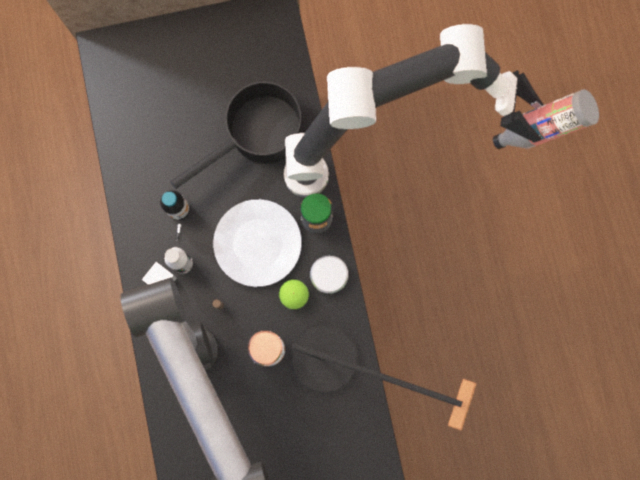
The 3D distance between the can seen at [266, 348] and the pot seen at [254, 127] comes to 0.53 m.
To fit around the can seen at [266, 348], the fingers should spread 0.08 m.
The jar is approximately 0.07 m in width.
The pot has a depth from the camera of 2.07 m.
